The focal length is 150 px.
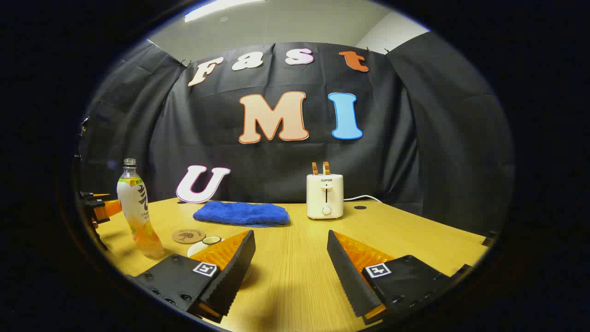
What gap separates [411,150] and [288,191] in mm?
739

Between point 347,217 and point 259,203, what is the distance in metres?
0.503

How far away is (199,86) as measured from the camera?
0.806 meters

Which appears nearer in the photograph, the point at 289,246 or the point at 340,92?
the point at 289,246

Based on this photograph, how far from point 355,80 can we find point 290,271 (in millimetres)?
1082

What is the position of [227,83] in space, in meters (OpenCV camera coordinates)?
(-0.480, -0.682, 0.791)

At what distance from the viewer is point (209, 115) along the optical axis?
792 mm

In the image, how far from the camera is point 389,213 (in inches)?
18.13

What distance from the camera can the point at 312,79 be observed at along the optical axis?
0.773m

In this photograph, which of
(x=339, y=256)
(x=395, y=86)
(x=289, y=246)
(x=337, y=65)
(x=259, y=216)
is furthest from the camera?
(x=337, y=65)

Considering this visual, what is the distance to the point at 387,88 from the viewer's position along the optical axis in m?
0.673

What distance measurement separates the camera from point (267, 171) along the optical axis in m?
0.788

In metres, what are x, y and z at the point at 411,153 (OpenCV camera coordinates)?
(0.636, -0.100, 0.631)

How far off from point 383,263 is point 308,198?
43.1 cm

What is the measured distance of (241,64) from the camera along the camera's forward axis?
2.605ft

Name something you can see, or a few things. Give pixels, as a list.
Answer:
- ceiling strip light [216,9]

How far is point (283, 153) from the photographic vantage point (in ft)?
2.548

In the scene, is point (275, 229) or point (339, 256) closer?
point (339, 256)
